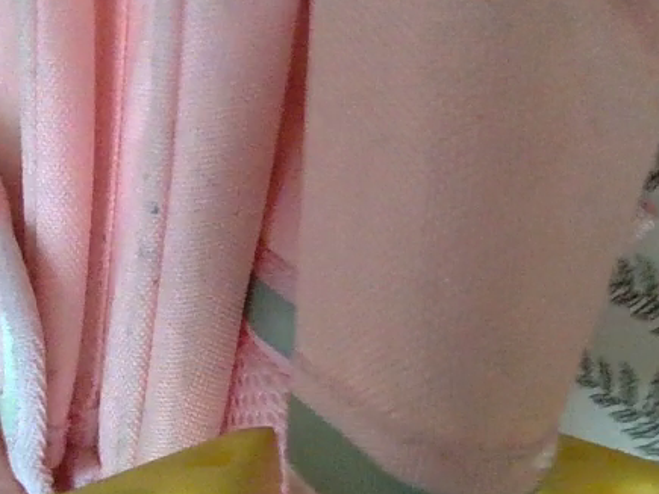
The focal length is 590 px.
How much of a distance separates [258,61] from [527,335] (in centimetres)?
6.8

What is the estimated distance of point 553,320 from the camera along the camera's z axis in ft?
0.225

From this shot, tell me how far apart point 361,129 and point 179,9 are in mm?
58

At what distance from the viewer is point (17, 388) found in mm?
154

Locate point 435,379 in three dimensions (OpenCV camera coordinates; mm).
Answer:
(12, 15, 67)

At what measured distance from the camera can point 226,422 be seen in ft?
0.427

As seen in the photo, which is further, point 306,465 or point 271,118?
point 271,118

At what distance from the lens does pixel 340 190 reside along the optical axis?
7.4 cm

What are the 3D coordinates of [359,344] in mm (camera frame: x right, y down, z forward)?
(4, 12, 71)

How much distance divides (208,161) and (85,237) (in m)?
0.051

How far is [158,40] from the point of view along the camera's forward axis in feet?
0.381

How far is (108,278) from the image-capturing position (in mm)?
148

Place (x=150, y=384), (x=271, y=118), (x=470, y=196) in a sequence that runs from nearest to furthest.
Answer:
(x=470, y=196) → (x=271, y=118) → (x=150, y=384)

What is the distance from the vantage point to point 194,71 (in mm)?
109

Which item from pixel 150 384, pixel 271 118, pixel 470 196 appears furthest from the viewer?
pixel 150 384

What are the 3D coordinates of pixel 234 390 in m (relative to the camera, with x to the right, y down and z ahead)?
(-0.020, 0.030, 0.129)

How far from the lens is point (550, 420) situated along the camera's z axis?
0.072m

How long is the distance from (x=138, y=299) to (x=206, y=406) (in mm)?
27

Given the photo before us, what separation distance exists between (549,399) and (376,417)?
2.1cm

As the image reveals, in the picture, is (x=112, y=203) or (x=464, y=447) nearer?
(x=464, y=447)

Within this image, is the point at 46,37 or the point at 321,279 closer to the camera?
the point at 321,279

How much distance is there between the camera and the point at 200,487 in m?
0.074
